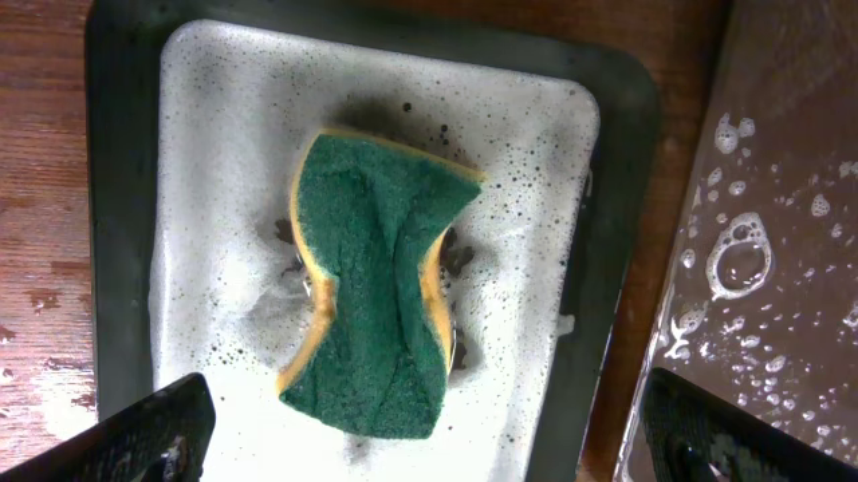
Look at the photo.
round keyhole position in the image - Round keyhole not found
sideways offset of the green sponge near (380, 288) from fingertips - Left: 1.8 centimeters
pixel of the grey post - Not in view
